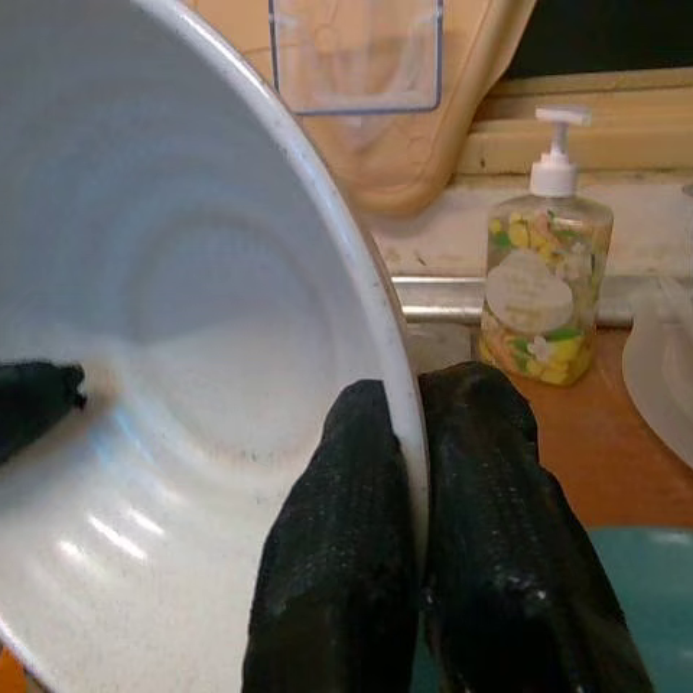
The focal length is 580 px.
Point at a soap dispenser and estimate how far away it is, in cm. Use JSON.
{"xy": [549, 234], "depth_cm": 38.3}
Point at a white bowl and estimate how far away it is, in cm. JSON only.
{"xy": [119, 208], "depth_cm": 14.9}
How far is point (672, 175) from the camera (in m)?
0.477
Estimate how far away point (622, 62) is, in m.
0.507
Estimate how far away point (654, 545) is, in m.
0.242
